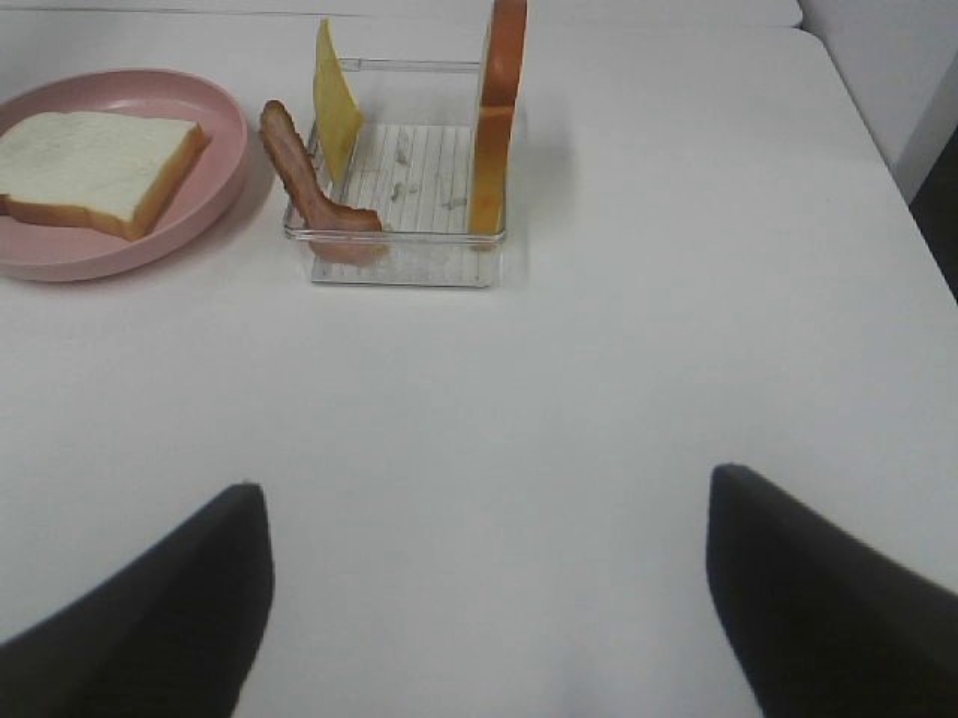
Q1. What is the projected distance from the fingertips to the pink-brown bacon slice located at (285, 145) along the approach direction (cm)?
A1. 35.0

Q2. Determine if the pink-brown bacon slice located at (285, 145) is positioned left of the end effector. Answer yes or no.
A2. Yes.

